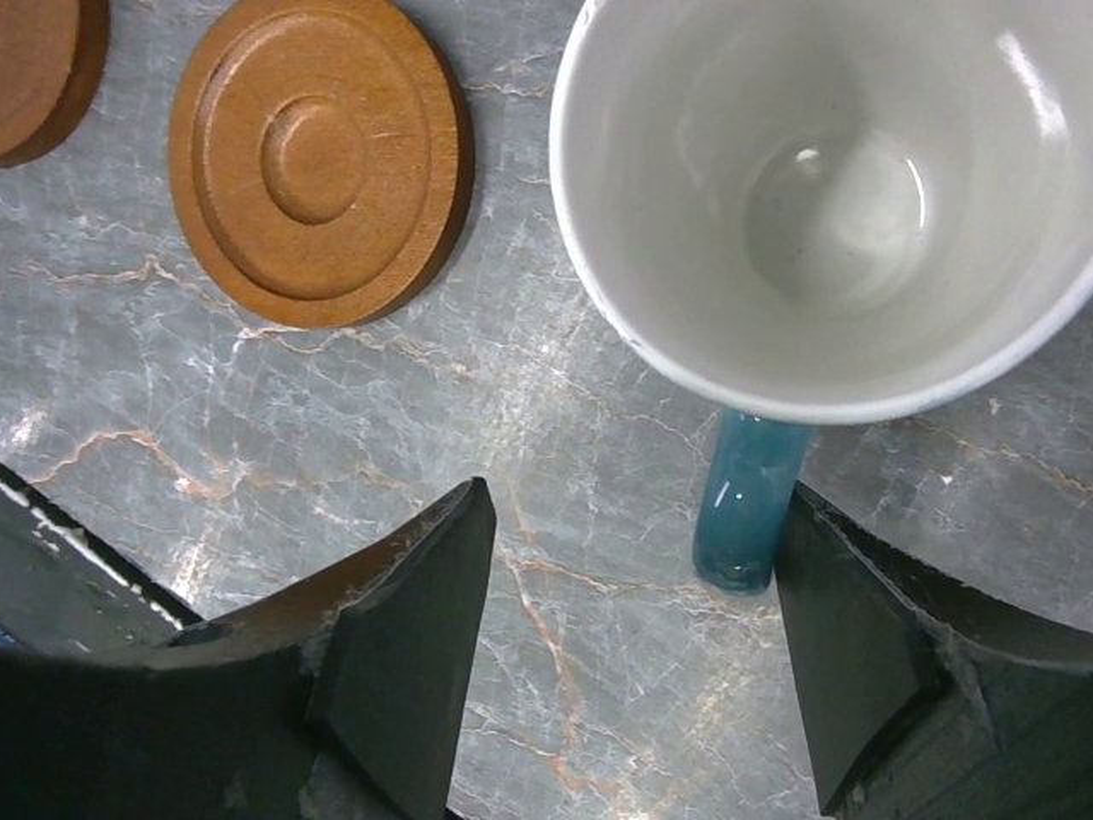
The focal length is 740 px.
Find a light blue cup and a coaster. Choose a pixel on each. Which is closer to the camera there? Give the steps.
Light blue cup: pixel (856, 169), depth ≈ 19.2 cm
Coaster: pixel (318, 120), depth ≈ 23.8 cm
Compare the depths: 19.2 < 23.8
Closer to the camera: light blue cup
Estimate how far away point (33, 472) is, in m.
0.296
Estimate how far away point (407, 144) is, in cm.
22.8
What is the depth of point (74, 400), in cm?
28.6
